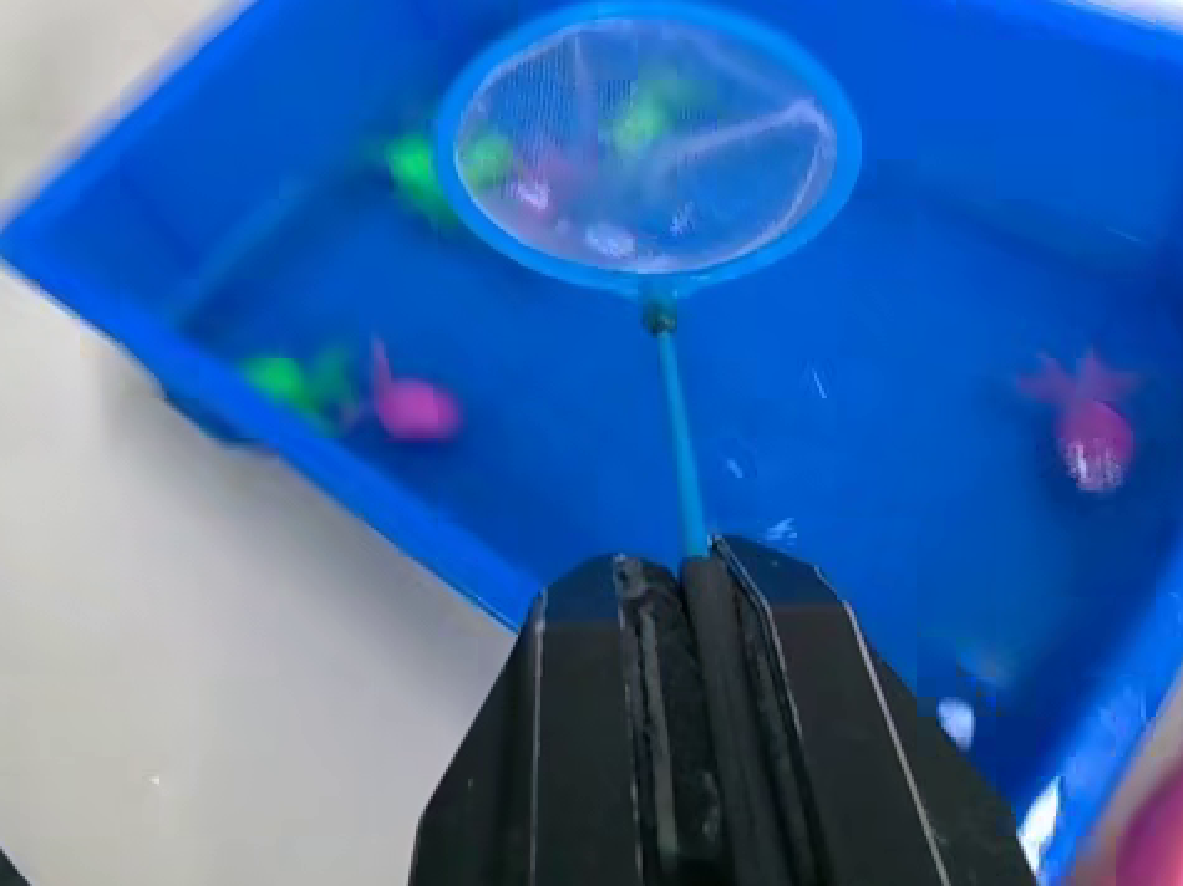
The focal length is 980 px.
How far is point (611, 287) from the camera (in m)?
0.181
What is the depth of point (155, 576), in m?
0.293
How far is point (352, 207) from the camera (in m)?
0.329
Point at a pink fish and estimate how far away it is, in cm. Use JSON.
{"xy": [1092, 429], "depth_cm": 23.6}
